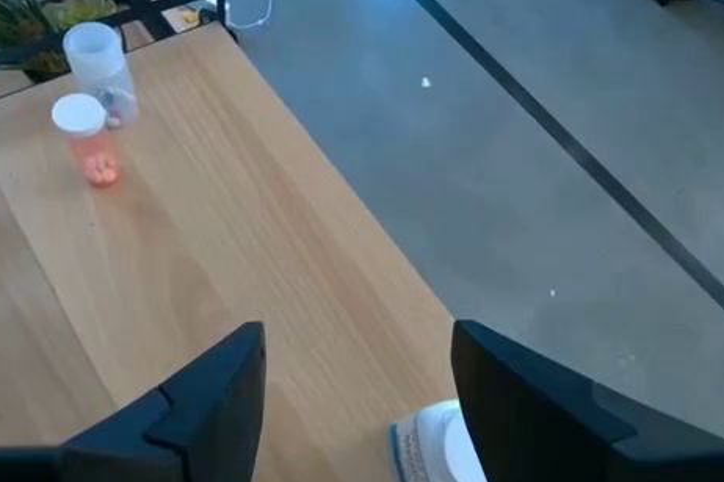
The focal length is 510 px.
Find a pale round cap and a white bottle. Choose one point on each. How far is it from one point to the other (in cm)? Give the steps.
Pale round cap: at (77, 111), depth: about 27.5 cm
White bottle: at (91, 43), depth: about 30.0 cm
Difference across the image: about 4.8 cm
Depth difference = 30.0 - 27.5 = 2.5 cm
Distance = sqrt(difference across the image^2 + depth difference^2) = sqrt(4.8^2 + 2.5^2) = 5.4 cm
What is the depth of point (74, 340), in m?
0.428
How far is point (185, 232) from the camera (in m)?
0.323
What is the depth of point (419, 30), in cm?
189.3
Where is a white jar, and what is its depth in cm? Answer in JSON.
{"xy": [436, 459], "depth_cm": 21.7}
